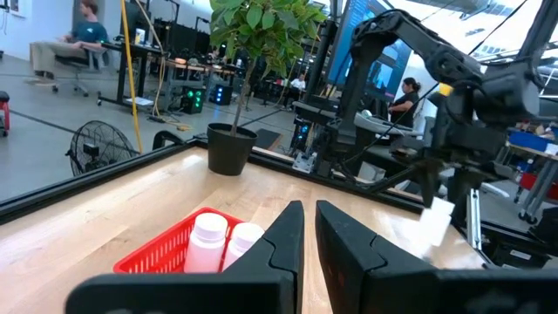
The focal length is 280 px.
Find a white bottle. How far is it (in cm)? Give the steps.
Pixel: (206, 244)
Endpoints: (189, 240), (224, 248)
Apparent span = sqrt((224 - 189)^2 + (248 - 240)^2) = 36 px
Real span ≈ 3.8 cm
Depth = focal length * real span / apparent span = 280 * 3.8 / 36 = 29.6 cm
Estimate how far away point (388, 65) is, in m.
1.62
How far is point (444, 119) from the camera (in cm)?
44.3
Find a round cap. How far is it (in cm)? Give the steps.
Pixel: (210, 226)
Endpoints: (194, 223), (226, 231)
Apparent span = sqrt((226 - 194)^2 + (231 - 223)^2) = 33 px
Real span ≈ 3.4 cm
Depth = focal length * real span / apparent span = 280 * 3.4 / 33 = 28.8 cm
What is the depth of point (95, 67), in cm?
452.5
